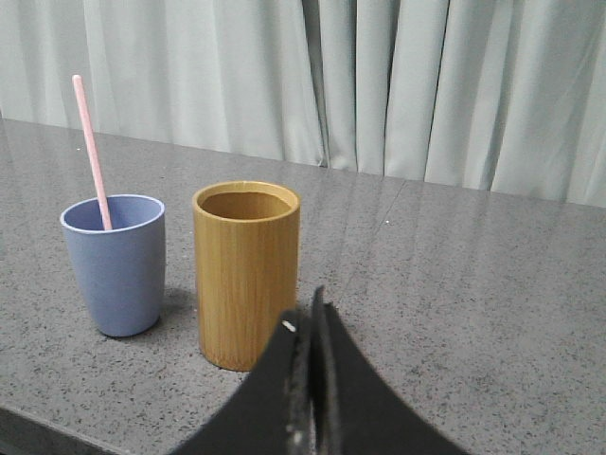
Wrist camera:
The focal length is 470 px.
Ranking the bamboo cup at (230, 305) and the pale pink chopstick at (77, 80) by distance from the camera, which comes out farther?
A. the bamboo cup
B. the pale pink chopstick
B.
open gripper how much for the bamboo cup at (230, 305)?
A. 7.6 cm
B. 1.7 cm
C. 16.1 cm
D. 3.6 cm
A.
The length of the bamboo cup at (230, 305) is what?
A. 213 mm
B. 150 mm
B.
